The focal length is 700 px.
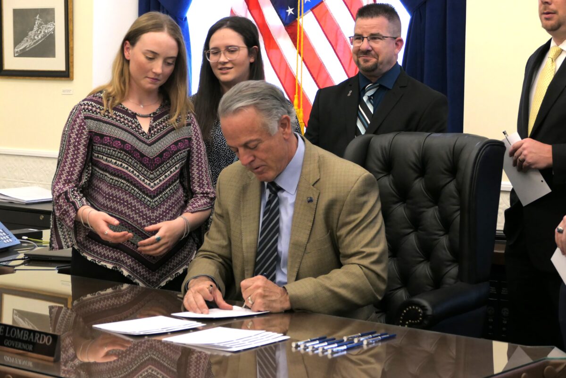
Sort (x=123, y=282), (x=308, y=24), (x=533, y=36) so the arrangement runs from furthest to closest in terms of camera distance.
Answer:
(x=308, y=24) > (x=533, y=36) > (x=123, y=282)

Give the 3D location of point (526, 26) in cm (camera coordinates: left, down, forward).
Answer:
(-144, -96, 414)

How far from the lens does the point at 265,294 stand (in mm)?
2053

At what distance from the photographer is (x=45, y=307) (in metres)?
2.09

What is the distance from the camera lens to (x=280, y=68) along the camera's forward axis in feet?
18.4

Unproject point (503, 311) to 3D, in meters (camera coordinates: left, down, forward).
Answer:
(-1.15, 0.64, 3.64)

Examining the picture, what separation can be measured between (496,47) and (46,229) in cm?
295

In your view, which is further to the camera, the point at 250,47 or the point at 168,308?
the point at 250,47

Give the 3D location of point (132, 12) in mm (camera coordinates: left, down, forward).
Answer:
(1310, -1527, 6062)

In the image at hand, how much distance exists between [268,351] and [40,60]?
519 centimetres

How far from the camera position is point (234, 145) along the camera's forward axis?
229 cm

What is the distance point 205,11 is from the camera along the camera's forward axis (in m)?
6.00

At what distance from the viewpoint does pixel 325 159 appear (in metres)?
2.38

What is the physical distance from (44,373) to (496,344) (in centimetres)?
107

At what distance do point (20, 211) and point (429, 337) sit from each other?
3417 mm

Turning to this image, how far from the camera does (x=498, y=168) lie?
2441 mm

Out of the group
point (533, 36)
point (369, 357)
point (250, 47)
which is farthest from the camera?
point (533, 36)

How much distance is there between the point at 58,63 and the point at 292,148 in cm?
427

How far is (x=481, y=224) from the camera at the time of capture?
7.89 feet

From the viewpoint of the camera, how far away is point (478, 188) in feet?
7.88

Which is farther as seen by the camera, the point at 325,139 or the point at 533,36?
the point at 533,36

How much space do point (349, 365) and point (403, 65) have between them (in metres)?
3.52

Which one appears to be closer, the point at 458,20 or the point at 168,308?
the point at 168,308
